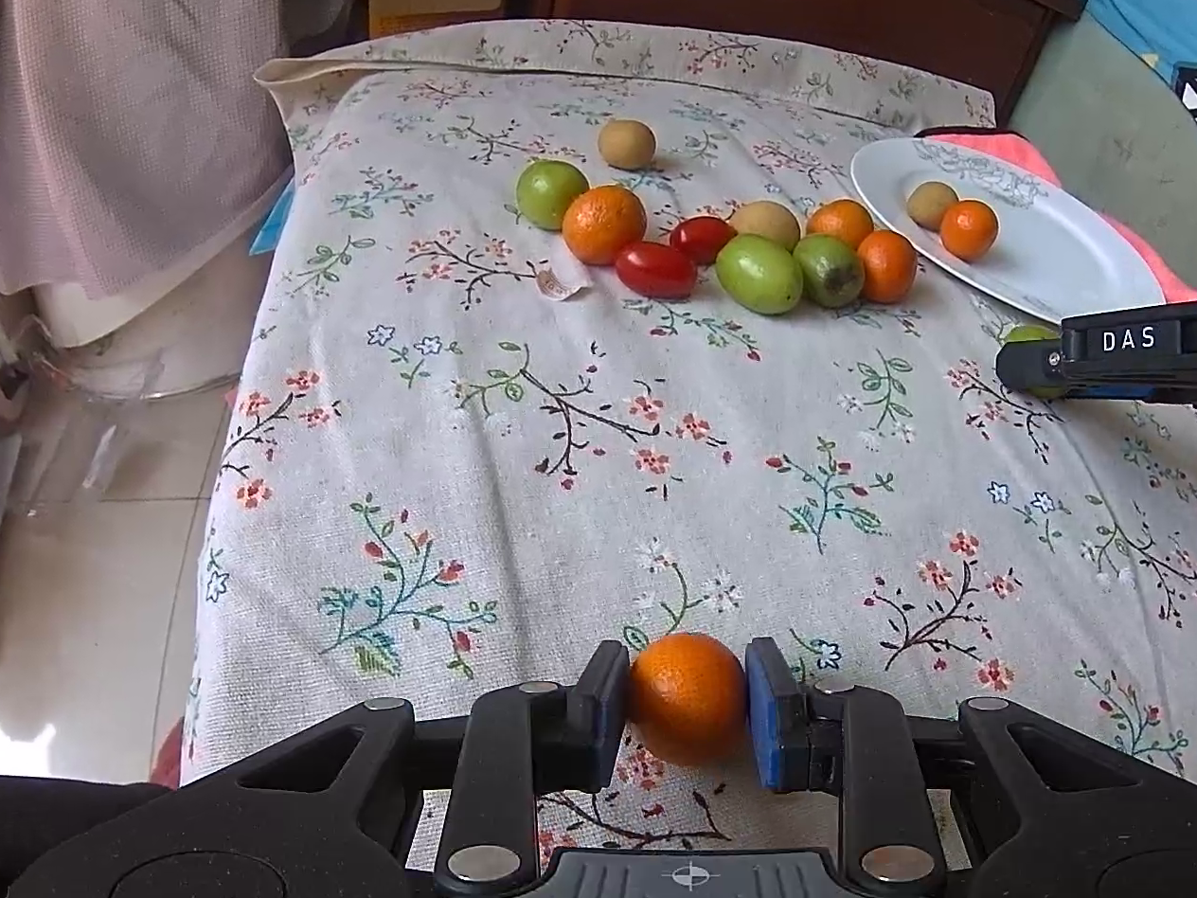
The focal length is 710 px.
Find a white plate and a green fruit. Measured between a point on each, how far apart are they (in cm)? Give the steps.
White plate: at (1058, 261), depth: about 36.3 cm
Green fruit: at (758, 270), depth: about 25.5 cm
Offset across the image: about 19.8 cm
Depth offset = 36.3 - 25.5 = 10.8 cm
Distance = sqrt(offset across the image^2 + depth offset^2) = sqrt(19.8^2 + 10.8^2) = 22.6 cm
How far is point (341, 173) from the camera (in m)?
0.28
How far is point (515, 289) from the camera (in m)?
0.25
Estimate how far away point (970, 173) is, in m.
0.41
